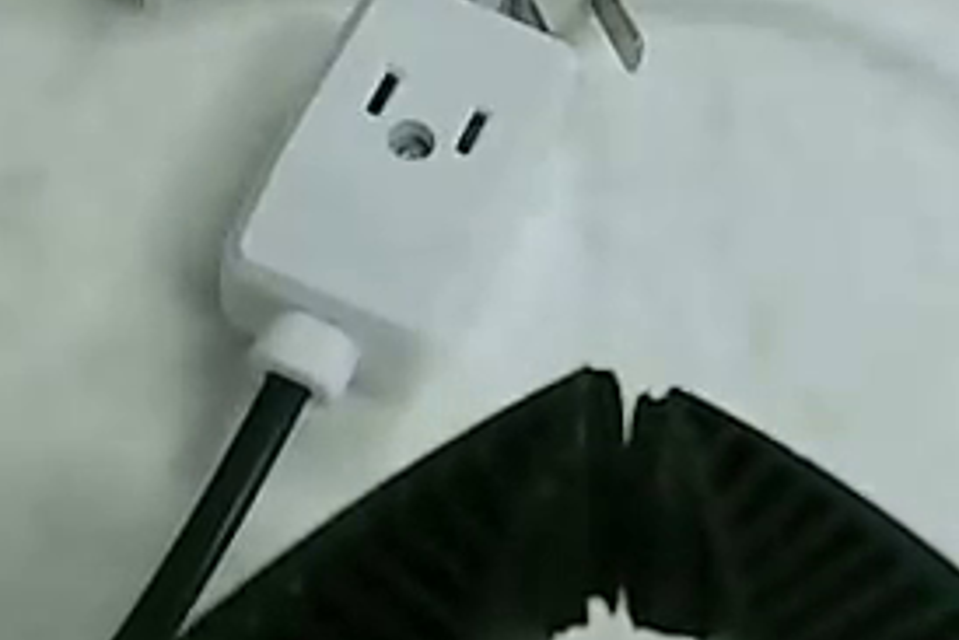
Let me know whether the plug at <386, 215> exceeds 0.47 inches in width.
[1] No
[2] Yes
2
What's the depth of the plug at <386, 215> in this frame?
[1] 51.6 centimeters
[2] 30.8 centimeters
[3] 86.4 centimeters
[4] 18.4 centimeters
4
